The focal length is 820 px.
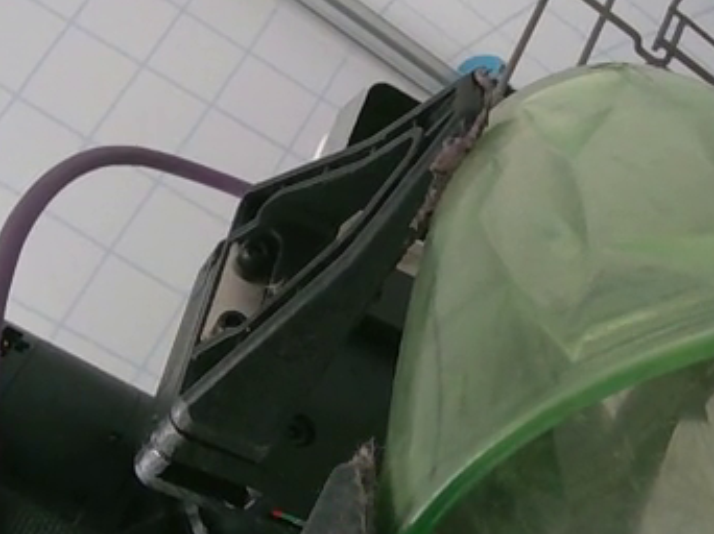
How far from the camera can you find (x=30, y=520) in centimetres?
22.0

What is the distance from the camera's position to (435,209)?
0.449 feet

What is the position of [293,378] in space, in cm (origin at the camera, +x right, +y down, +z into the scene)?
(-1.2, 2.0, 15.2)

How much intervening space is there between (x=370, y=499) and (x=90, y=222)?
723 millimetres

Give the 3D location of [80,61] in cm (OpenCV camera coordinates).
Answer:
(-26.0, -19.4, 76.1)

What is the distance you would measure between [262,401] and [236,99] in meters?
0.687

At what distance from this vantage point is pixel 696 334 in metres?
0.072

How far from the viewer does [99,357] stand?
0.760 metres

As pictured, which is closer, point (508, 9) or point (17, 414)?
point (17, 414)

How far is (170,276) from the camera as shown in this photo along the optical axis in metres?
0.781

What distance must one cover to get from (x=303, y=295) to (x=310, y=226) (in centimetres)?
3.6

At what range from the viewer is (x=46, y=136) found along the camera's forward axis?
74.9cm

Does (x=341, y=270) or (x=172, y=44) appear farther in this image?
(x=172, y=44)

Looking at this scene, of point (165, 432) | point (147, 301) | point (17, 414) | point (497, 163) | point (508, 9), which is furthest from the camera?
point (147, 301)

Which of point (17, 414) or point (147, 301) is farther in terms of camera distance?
point (147, 301)

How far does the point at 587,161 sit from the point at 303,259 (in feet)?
0.263

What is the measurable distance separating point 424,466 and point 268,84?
77.0 centimetres

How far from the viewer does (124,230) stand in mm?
769

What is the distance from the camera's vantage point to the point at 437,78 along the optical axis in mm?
844

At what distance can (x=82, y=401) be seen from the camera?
0.764ft

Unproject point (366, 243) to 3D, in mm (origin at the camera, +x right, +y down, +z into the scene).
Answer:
(2, -4, 140)

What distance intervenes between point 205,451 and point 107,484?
0.079 meters

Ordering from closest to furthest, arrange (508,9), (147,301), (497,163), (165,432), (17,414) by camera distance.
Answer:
(497,163), (165,432), (17,414), (508,9), (147,301)
